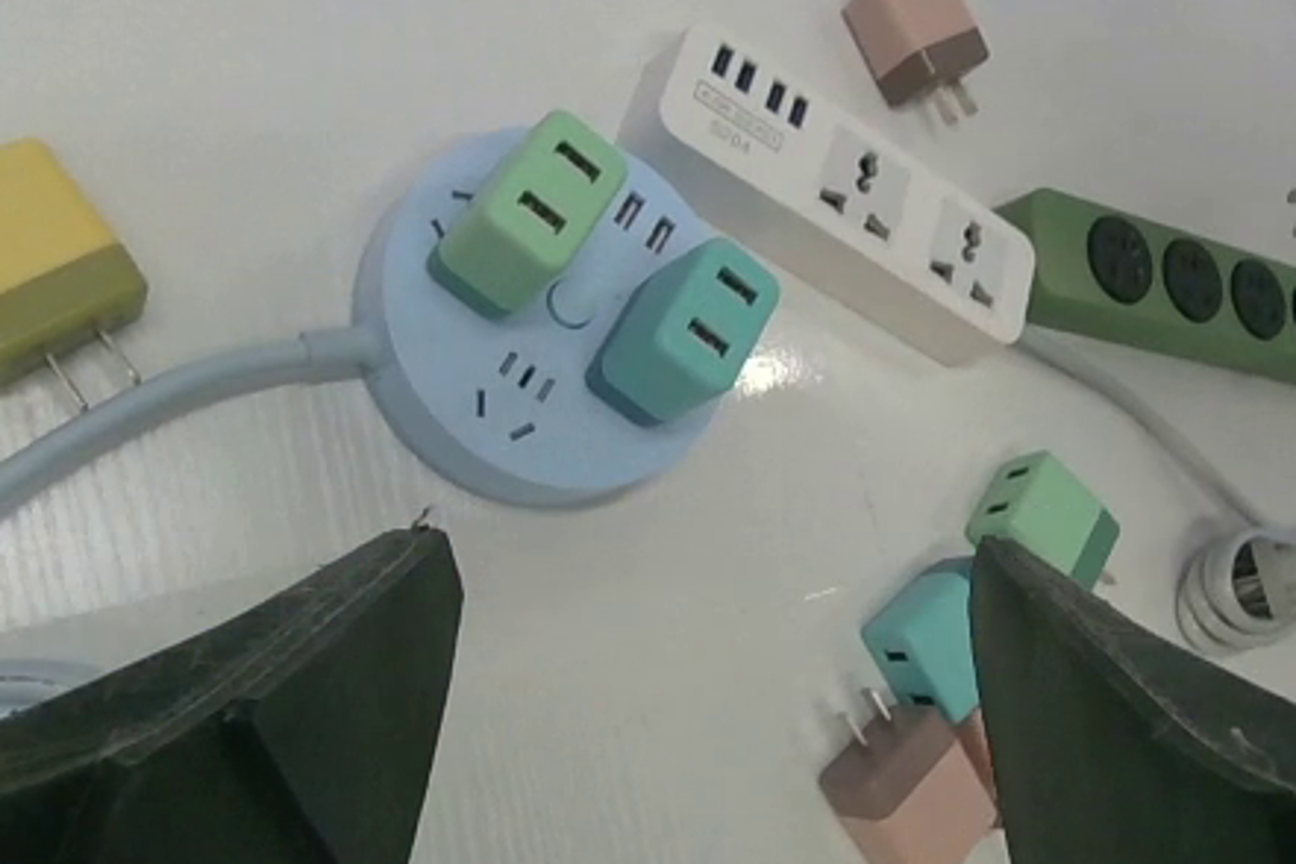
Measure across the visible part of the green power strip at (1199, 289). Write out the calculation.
Physical span: about 5.1 cm
Endpoints: (1178, 357), (1213, 245)
Span in pixels = sqrt((1213 - 1178)^2 + (357 - 245)^2) = 117 px
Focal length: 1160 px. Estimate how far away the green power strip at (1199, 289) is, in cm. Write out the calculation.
Distance = focal length * physical span / span in pixels = 1160 * 5.1 / 117 = 50.6 cm
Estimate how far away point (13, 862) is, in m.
0.061
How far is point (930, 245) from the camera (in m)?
0.403
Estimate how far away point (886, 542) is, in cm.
40.5
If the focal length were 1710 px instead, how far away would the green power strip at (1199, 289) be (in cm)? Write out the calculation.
Distance = focal length * physical span / span in pixels = 1710 * 5.1 / 117 = 74.5 cm
